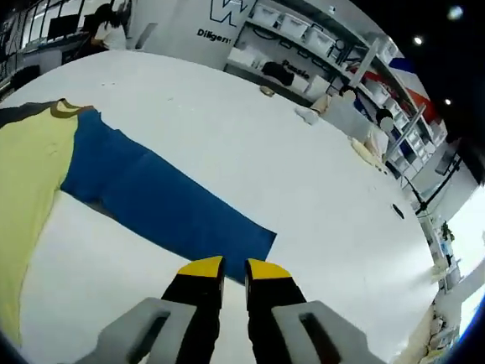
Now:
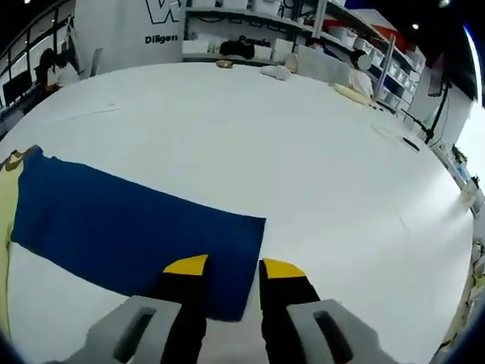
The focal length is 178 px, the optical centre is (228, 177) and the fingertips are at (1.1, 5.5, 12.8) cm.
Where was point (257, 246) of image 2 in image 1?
[264, 256]
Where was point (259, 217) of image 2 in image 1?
[272, 231]
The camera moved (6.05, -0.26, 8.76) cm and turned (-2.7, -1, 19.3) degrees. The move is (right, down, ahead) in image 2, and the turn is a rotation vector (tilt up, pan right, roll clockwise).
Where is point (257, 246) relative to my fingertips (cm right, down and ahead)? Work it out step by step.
Match in image 1: (264, 256)
Lens distortion: too large to triangulate
Depth ≈ 13.4 cm
Right of the camera ≈ 2.3 cm
Down from the camera ≈ 5.5 cm
From the fingertips = (right, down, depth) − fingertips = (2.3, 5.5, 13.4) − (1.1, 5.5, 12.8) = (1.2, 0.0, 0.6) cm
Between the fingers? maybe
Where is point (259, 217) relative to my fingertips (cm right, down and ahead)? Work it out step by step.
Match in image 1: (272, 231)
Lens distortion: too large to triangulate
Depth ≈ 15.5 cm
Right of the camera ≈ 2.8 cm
Down from the camera ≈ 3.6 cm
From the fingertips = (right, down, depth) − fingertips = (2.8, 3.6, 15.5) − (1.1, 5.5, 12.8) = (1.7, -1.9, 2.7) cm
Between the fingers? no
